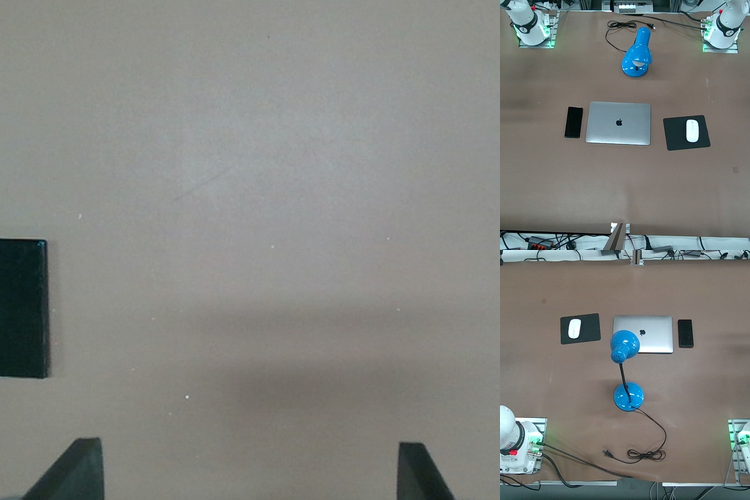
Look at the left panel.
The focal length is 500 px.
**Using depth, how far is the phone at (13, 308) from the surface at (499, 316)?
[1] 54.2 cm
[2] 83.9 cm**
1

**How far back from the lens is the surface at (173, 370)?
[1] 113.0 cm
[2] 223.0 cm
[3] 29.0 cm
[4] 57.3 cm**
4

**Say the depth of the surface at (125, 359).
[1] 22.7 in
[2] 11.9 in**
1

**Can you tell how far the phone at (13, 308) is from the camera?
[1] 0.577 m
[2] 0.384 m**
1

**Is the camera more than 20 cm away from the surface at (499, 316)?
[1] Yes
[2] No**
1

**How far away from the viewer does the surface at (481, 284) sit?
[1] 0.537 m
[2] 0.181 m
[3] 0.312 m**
1

